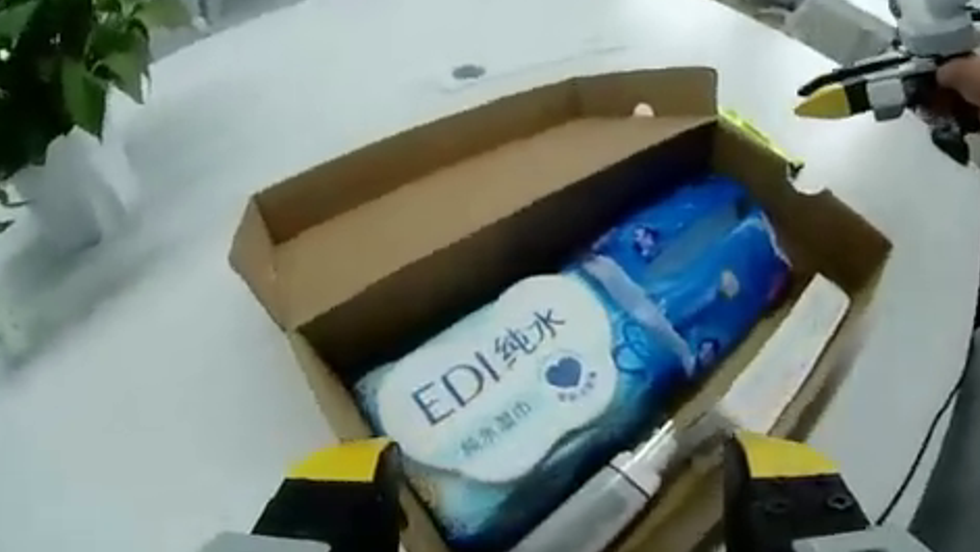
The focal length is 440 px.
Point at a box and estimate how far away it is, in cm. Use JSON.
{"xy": [377, 246], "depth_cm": 20.9}
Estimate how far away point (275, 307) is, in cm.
16.0
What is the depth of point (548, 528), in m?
0.17
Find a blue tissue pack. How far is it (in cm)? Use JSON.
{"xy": [529, 392], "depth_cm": 17.6}
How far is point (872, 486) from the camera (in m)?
0.20
